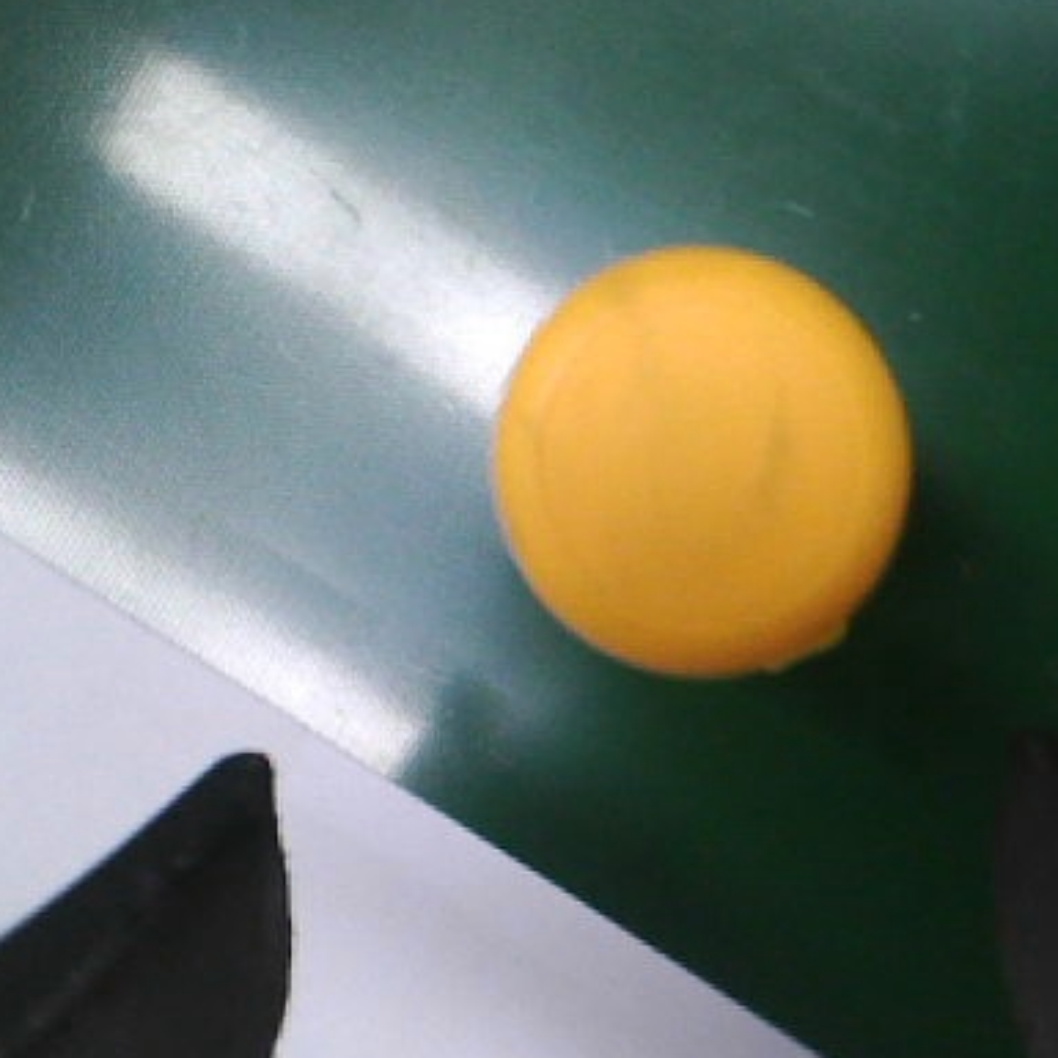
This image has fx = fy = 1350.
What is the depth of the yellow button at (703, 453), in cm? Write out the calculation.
Actual size ≈ 4.0 cm
Endpoints: (703, 248), (703, 674)
Apparent size = 674 − 248 = 426 px
Depth = focal length × actual size ÷ apparent size = 1350 × 4.0 ÷ 426 = 12.7 cm
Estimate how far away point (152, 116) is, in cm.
19.8
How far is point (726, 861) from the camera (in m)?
0.19
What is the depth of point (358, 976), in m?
0.26
